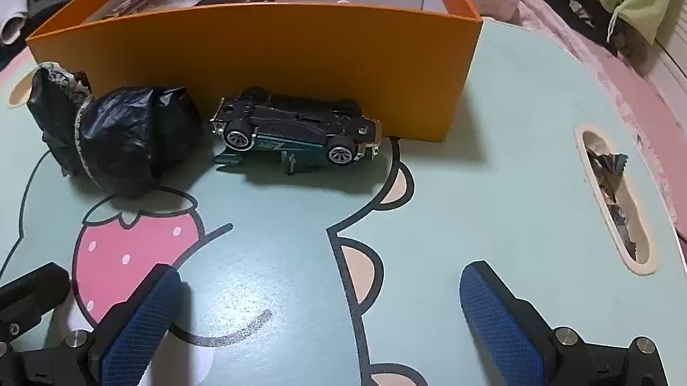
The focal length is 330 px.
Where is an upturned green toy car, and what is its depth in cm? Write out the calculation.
Location: (299, 135)
Opposite edges: (211, 123), (380, 145)
Apparent size = sqrt((380 - 211)^2 + (145 - 123)^2) = 170 px
True size ≈ 7.0 cm
Depth = focal length * true size / apparent size = 330 * 7.0 / 170 = 13.6 cm
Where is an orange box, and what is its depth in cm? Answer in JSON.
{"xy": [266, 70], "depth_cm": 13.6}
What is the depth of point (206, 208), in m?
0.14
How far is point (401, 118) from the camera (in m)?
0.15
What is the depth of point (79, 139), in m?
0.11
